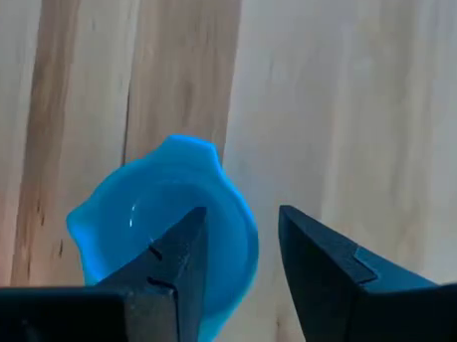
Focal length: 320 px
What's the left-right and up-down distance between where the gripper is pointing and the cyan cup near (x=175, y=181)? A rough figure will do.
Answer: 25 millimetres left, then 9 millimetres up
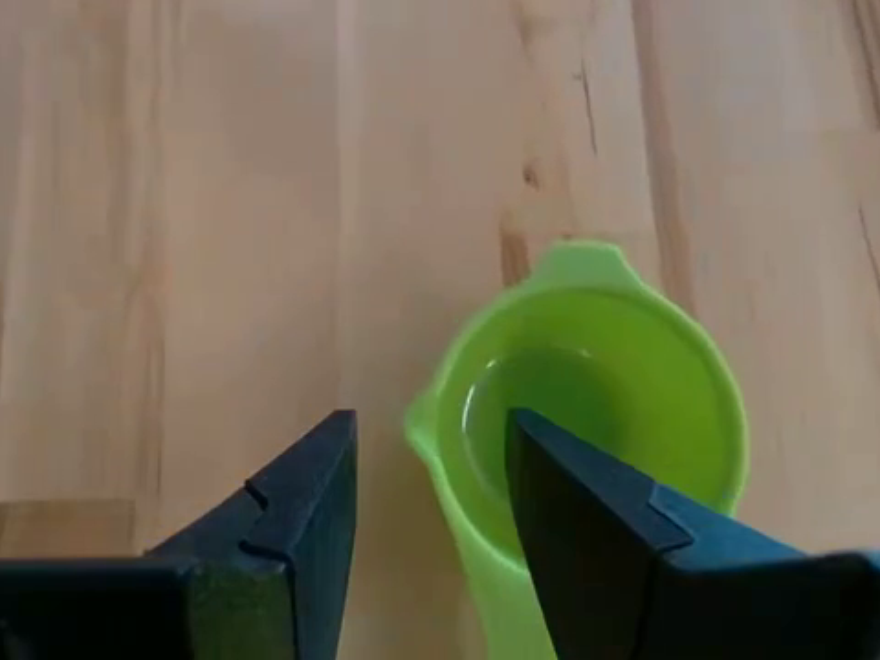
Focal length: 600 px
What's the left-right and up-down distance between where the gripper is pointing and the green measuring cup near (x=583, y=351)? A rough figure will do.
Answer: 38 millimetres right, then 1 millimetre up
